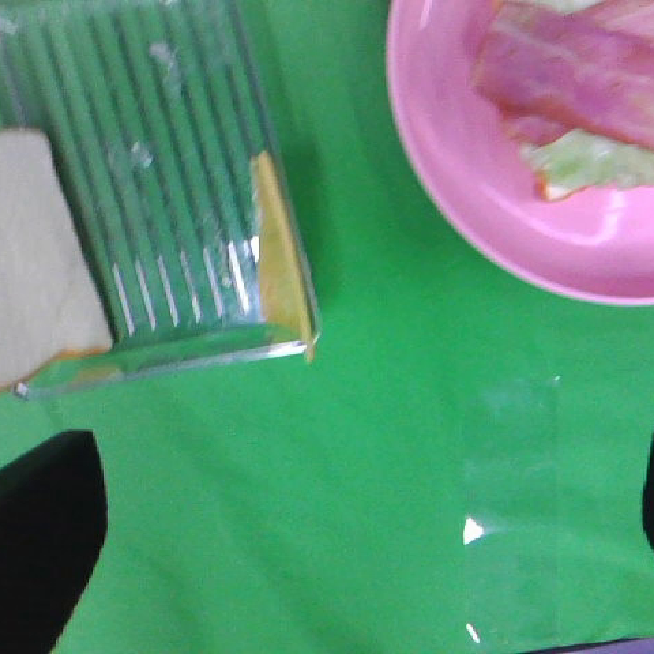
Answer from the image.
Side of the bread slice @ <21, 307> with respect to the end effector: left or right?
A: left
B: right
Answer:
A
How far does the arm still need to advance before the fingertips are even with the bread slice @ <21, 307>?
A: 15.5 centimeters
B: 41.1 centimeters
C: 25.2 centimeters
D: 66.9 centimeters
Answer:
A
